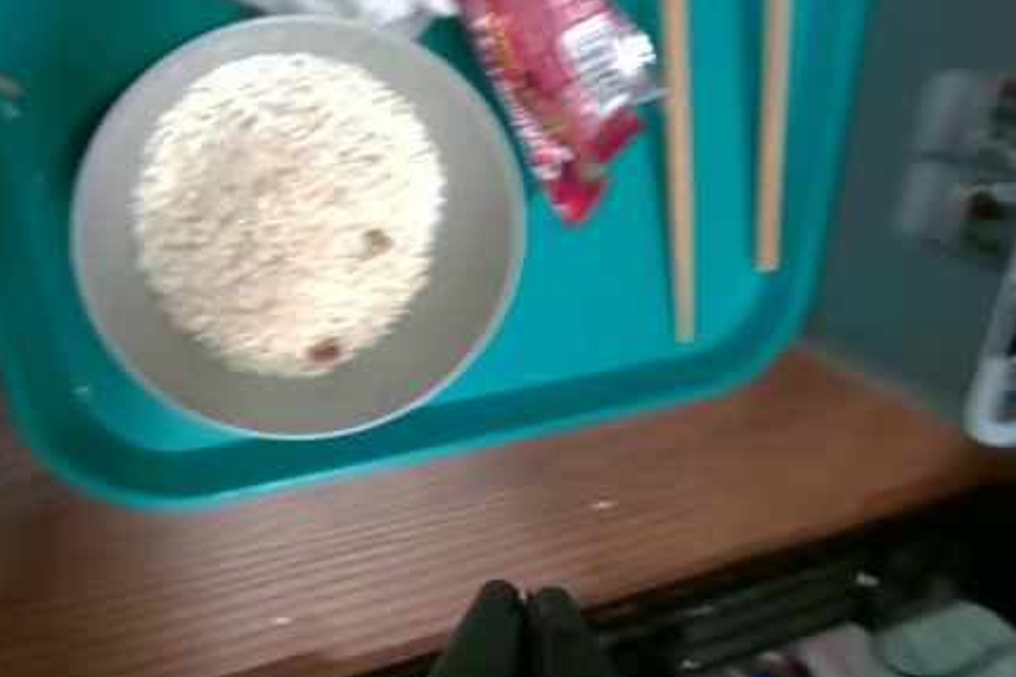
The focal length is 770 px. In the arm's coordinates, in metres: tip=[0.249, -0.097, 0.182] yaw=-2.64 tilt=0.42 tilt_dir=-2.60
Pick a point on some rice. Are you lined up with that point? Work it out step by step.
Rice: pixel (290, 192)
Going straight down, the gripper lands at: (298, 236)
Offset right in the image ≈ -0.001 m
Offset up in the image ≈ 0.013 m
Image right, in the arm's axes = (cos(yaw), sin(yaw)) = (cos(-2.64), sin(-2.64)) = (-0.877, -0.481)
Image up, in the arm's axes = (-sin(yaw), cos(yaw)) = (0.481, -0.877)
Move = offset right × image right + offset up × image up = -0.001 × (-0.877, -0.481) + 0.013 × (0.481, -0.877) = (0.007, -0.011) m
Goal = tip + move = (0.249, -0.097) + (0.007, -0.011) = (0.256, -0.108) m
Length of the move = √(0.007² + (-0.011)²) = 0.013 m
Lined up (within 0.02 m)? 0.013 < 0.02, so yes
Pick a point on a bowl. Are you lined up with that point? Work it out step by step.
Bowl: pixel (377, 387)
Going straight down, the gripper lands at: (298, 236)
Offset right in the image ≈ 0.017 m
Offset up in the image ≈ -0.046 m
Image right, in the arm's axes = (cos(yaw), sin(yaw)) = (cos(-2.64), sin(-2.64)) = (-0.877, -0.481)
Image up, in the arm's axes = (-sin(yaw), cos(yaw)) = (0.481, -0.877)
Move = offset right × image right + offset up × image up = 0.017 × (-0.877, -0.481) + (-0.046) × (0.481, -0.877) = (-0.037, 0.032) m
Goal = tip + move = (0.249, -0.097) + (-0.037, 0.032) = (0.212, -0.065) m
Length of the move = √((-0.037)² + 0.032²) = 0.049 m
Lined up (within 0.02 m)? 0.049 ≥ 0.02, so no
